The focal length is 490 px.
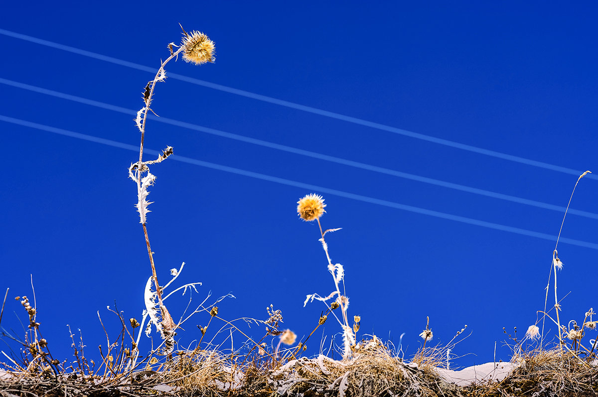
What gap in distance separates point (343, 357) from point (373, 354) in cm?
26

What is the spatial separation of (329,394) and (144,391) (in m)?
1.27

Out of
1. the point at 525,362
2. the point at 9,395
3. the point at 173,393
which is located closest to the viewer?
the point at 9,395

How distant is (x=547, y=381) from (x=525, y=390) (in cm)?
18

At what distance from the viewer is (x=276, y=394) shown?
11.0ft

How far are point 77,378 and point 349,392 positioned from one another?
5.95 ft

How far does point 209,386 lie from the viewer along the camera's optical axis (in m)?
3.57

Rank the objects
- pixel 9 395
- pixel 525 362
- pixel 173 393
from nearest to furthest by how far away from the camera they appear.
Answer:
pixel 9 395 → pixel 173 393 → pixel 525 362

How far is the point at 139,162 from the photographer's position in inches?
173

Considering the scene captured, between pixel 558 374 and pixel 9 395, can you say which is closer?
pixel 9 395

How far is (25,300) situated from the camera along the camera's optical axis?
332cm

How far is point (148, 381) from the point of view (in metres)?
3.43

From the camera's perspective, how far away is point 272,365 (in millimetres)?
3797

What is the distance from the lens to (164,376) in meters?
3.60

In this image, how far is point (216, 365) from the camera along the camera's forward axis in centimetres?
375

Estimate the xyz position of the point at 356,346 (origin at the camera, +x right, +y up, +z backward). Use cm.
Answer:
(44, -114, -375)

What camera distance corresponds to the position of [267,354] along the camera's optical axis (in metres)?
3.81

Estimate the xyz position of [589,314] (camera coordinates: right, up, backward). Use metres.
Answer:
(2.71, -1.08, -4.55)

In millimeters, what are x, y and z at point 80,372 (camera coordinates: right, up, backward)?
(-1511, -1208, -3383)

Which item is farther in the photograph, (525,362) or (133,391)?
(525,362)

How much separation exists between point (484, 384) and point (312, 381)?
1.49 metres

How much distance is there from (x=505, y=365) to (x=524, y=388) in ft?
2.22
